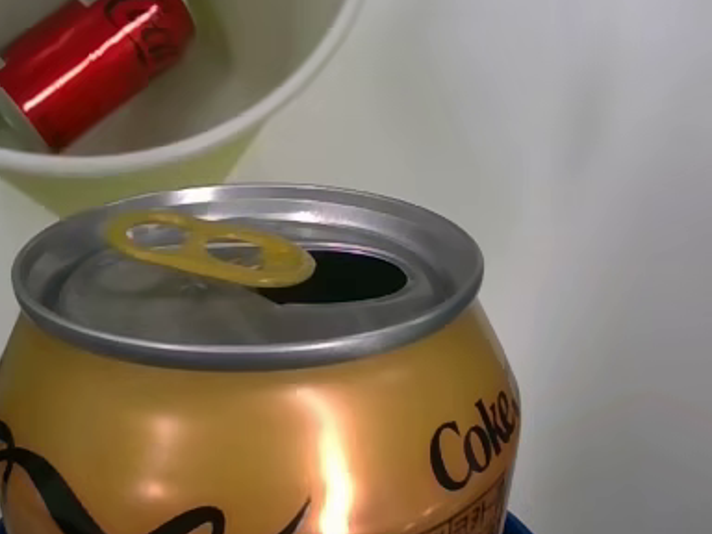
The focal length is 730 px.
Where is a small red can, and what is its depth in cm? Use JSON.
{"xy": [89, 54], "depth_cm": 40.4}
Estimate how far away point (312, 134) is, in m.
0.488
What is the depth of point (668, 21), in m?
0.539
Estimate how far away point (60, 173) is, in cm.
22.9
